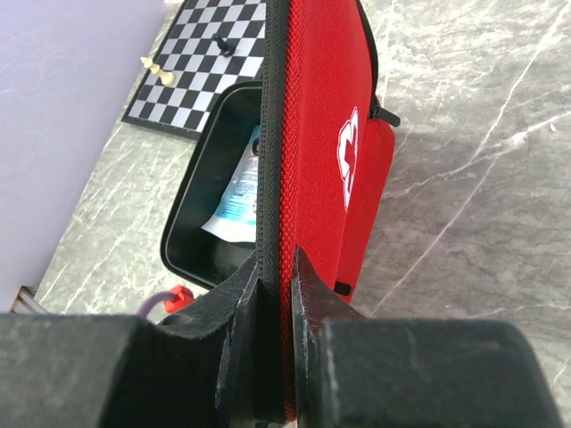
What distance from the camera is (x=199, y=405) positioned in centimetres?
5.6

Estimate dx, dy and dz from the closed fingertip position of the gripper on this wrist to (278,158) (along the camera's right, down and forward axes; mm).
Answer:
(1, -37, -32)

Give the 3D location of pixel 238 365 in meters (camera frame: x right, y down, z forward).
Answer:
(-0.012, 0.032, 0.074)

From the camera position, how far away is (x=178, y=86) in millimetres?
632

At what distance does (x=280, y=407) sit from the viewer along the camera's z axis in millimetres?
111

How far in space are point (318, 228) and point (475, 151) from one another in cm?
28.6

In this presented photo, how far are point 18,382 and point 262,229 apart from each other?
0.09 metres

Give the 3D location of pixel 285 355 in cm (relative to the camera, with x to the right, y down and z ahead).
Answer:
(-0.3, 4.6, 11.2)

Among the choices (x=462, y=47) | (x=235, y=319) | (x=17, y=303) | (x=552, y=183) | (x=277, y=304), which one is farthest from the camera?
(x=17, y=303)

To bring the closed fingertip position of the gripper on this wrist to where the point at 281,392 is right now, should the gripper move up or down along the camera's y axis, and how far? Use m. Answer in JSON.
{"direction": "down", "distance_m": 0.039}

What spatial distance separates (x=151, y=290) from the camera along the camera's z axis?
1.750 feet

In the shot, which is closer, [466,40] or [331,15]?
[331,15]

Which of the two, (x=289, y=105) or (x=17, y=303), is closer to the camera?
(x=289, y=105)

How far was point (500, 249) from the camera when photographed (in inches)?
12.83

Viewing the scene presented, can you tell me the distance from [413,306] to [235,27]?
1.765ft

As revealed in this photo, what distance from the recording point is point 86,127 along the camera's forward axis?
73.9 cm

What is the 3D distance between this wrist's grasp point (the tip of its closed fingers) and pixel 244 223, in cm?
29.9

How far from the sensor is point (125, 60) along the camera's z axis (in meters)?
0.78

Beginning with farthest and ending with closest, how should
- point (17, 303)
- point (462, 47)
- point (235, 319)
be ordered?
point (17, 303) → point (462, 47) → point (235, 319)

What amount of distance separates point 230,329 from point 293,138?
0.234ft

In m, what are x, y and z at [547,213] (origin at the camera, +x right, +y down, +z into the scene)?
(0.232, 0.001, 0.317)

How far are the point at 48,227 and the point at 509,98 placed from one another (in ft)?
2.73

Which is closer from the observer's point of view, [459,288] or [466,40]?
[459,288]

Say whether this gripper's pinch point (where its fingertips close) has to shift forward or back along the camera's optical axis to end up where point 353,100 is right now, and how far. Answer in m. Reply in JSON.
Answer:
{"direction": "forward", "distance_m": 0.036}

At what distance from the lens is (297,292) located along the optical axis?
0.10 metres

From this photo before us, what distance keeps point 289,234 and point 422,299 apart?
0.27 metres

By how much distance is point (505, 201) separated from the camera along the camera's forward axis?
33.7 cm
